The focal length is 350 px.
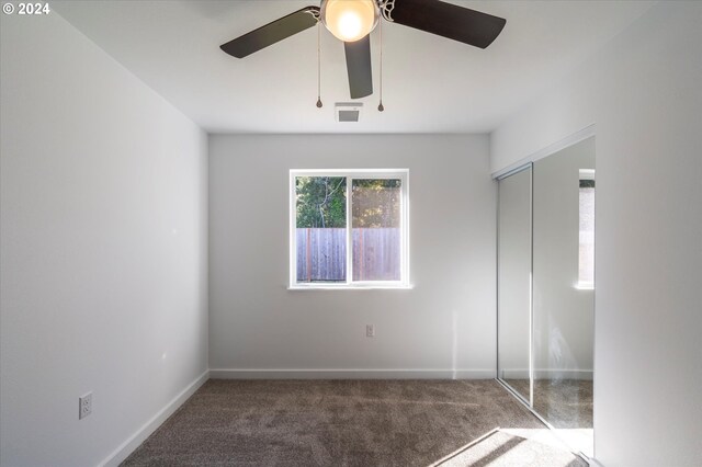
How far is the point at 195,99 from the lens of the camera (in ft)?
8.67

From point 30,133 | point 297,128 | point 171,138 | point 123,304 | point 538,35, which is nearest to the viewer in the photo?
point 30,133

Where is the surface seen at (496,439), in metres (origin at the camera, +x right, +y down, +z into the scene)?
(1.01, 1.42, 2.43)

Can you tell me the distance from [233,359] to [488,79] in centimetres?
329

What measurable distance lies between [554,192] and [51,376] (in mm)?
3106

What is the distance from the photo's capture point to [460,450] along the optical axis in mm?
2301

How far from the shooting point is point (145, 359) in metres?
2.42

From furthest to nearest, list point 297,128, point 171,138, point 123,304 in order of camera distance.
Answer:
point 297,128
point 171,138
point 123,304

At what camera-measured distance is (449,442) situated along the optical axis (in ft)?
7.82

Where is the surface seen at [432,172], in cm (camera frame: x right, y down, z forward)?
(82, -61, 353)

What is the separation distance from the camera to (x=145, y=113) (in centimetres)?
242

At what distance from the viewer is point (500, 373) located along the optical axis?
3.42 metres

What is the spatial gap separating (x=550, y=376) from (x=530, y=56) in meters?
2.17

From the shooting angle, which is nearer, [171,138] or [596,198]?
[596,198]

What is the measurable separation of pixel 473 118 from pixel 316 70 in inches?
62.0

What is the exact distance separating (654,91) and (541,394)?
2163 millimetres

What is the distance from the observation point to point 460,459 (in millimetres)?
2197

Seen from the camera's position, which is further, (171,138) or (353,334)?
(353,334)

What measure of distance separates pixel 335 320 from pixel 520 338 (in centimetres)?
168

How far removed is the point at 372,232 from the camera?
3650mm

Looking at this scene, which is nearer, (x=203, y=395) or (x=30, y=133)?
(x=30, y=133)

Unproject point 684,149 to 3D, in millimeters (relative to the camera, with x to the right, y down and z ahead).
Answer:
(1396, -351, 1469)

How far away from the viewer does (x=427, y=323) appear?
11.4 feet
